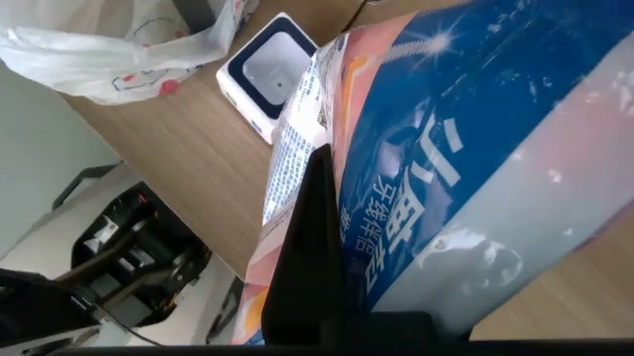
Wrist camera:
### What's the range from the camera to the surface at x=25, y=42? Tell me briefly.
The z-distance from the camera to the surface at x=25, y=42 is 12.0 inches.

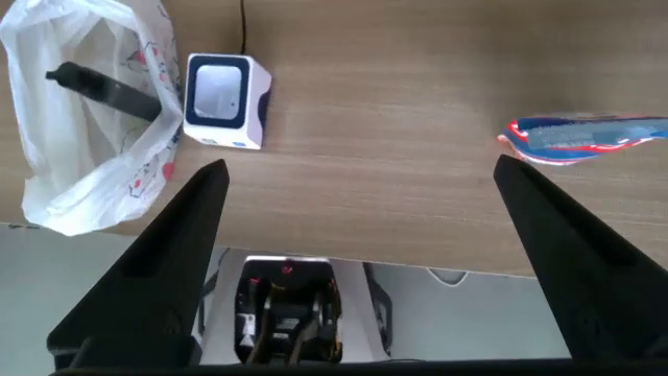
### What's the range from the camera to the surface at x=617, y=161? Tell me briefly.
The z-distance from the camera to the surface at x=617, y=161 is 16.7 inches.

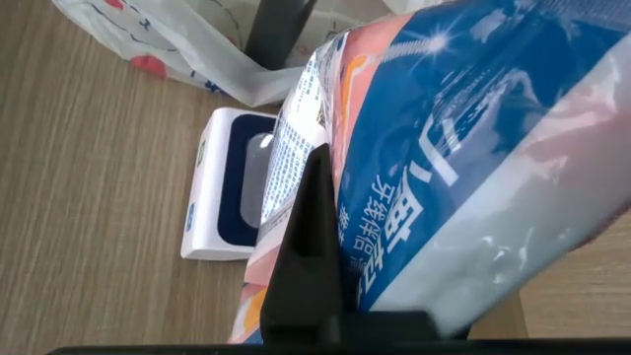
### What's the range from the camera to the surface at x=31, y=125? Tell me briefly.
The z-distance from the camera to the surface at x=31, y=125 is 8.0 inches.

